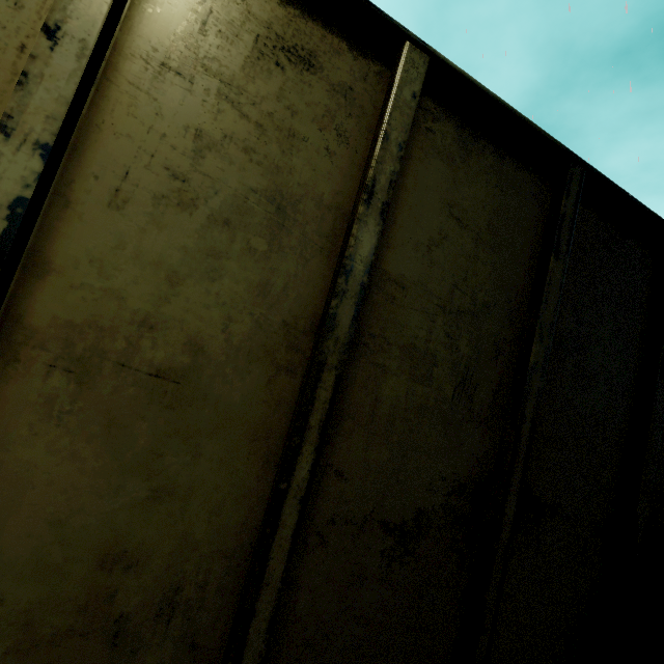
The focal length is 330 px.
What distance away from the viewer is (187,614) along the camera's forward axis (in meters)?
1.22

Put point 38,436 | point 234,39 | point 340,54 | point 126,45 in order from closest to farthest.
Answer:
point 38,436
point 126,45
point 234,39
point 340,54

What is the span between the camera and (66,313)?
110cm

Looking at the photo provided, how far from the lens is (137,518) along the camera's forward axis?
117 centimetres

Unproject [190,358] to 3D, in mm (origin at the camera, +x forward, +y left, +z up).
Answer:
(1235, 527, -98)

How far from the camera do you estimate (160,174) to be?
1.21m

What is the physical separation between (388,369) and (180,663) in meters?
1.35

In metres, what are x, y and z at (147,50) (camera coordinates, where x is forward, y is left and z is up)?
(1.20, 0.67, 1.02)

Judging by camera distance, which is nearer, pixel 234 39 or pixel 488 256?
pixel 234 39

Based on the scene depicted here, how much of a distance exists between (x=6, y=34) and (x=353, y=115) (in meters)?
1.21

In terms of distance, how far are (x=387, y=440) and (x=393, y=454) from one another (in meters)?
0.08

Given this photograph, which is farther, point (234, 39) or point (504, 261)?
point (504, 261)

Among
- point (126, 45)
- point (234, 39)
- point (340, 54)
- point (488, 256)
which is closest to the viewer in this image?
point (126, 45)

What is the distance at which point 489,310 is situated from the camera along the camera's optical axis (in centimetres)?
176

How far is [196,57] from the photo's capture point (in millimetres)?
1260

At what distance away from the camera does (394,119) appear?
4.85 feet

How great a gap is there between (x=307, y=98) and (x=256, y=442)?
1453mm

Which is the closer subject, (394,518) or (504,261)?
(394,518)

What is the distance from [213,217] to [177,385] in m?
0.65

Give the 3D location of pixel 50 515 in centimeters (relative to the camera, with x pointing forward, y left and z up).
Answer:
(108, 91, -59)

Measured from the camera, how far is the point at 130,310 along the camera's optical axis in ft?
3.83

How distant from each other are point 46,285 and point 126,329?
0.87ft

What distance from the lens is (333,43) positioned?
146 cm
